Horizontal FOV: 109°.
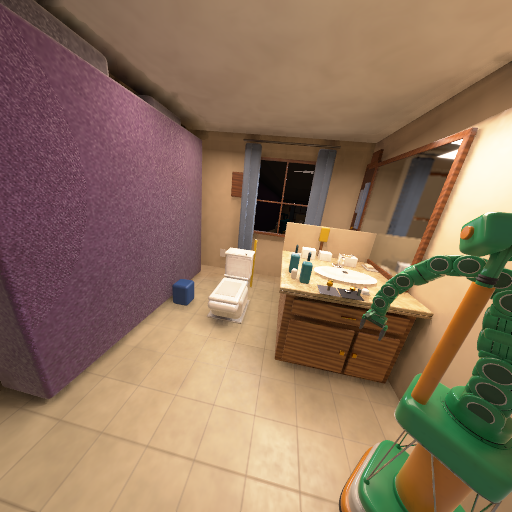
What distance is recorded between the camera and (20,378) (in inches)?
51.17

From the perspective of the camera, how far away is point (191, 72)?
164.8cm

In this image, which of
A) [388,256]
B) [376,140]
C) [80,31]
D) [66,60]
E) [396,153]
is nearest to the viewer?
[66,60]

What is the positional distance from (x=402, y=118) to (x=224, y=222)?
2.963m

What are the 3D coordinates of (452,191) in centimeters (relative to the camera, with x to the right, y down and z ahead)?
(155.5, -51.0, 143.4)

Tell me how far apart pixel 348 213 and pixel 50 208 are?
3.703 metres

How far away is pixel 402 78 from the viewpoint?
1424mm

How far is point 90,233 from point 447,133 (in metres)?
3.095

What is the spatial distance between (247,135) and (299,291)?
2.946 m

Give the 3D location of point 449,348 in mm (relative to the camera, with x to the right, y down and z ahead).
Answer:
(715, 342, 669)

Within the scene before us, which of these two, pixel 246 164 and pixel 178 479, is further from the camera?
pixel 246 164

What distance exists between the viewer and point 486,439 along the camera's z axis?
65.8 centimetres

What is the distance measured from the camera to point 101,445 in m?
1.161

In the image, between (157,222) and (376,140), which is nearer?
(157,222)

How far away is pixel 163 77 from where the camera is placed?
1775 mm

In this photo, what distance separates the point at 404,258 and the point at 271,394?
1.798 m

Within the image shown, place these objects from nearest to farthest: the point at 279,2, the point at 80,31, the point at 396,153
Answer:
the point at 279,2 → the point at 80,31 → the point at 396,153

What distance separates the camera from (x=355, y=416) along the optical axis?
1.479 meters

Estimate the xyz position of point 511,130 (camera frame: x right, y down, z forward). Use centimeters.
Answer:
(155.5, -76.4, 110.3)

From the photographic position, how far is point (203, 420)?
134.4 cm

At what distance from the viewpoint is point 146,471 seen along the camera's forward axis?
107.7 cm

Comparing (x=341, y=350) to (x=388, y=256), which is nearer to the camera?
(x=341, y=350)

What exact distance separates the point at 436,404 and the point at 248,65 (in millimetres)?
2431
